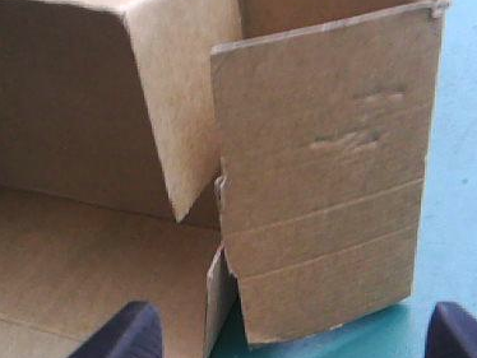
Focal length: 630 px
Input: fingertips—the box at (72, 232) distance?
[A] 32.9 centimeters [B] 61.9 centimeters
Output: A
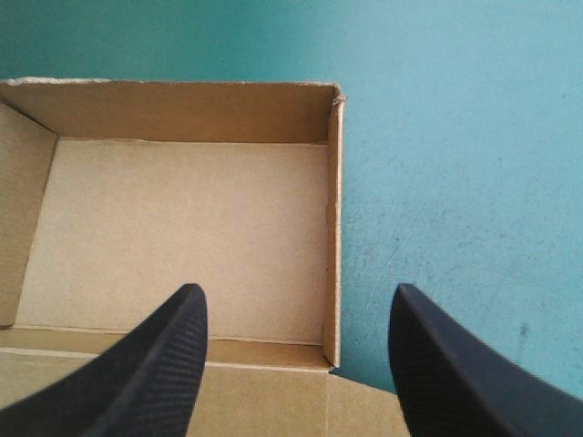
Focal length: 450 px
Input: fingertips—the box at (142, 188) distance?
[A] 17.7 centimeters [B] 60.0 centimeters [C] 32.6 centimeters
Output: C
